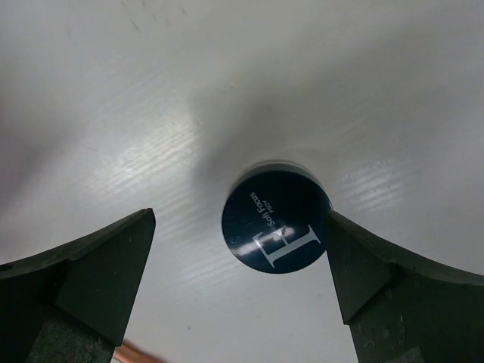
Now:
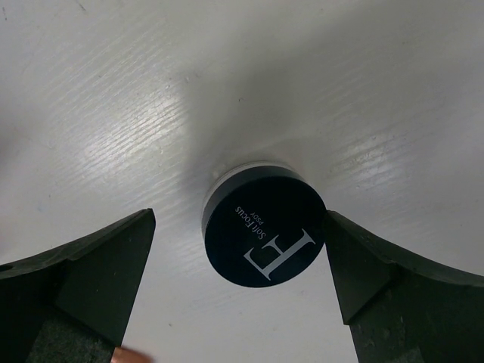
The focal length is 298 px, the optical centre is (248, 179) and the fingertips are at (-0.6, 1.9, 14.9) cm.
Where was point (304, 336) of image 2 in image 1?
[321, 343]
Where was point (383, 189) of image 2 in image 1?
[390, 198]
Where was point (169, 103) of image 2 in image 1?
[187, 120]
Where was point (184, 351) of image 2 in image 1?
[201, 356]
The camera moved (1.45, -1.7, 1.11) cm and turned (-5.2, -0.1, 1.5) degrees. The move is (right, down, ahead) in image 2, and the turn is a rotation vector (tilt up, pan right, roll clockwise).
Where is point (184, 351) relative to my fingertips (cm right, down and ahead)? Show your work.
In image 1: (201, 356)
Lens distortion: small
Without the rotation = (201, 356) rotated by (5.2, 0.1, -1.5) degrees = (208, 322)
Disparity in y = 322 - 351 = -29 px
Pixels from centre = 322 - 179 = 143 px
Depth = (focal length * move down - pixels from centre * move ahead) / disparity = (298 * (-1.7) - 143 * 1.11) / (-29) = (-506.6 - 158.73) / (-29) = -665.33 / (-29) = 22.9 cm
Right of the camera ≈ -5.1 cm
Down from the camera ≈ 13.3 cm
From the fingertips = (right, down, depth) - fingertips = (-5.1, 13.3, 22.9) - (-0.6, 1.9, 14.9) = (-4.5, 11.4, 8.0) cm
Between the fingers? no
